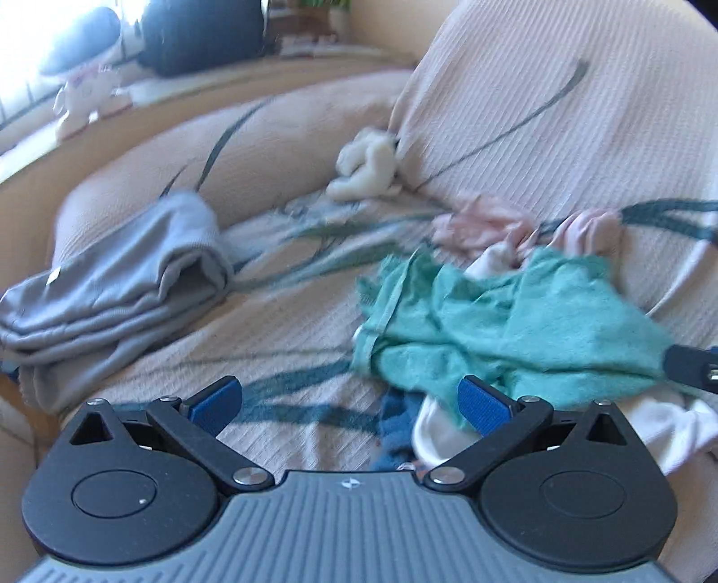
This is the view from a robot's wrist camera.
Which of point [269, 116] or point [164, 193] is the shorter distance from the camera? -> point [164, 193]
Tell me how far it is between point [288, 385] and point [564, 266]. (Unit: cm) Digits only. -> 26.8
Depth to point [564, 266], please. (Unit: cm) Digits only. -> 26.0
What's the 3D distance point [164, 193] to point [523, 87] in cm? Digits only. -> 50.2
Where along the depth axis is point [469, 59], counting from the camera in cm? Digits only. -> 38.1
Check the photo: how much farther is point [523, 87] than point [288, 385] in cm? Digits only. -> 4.9
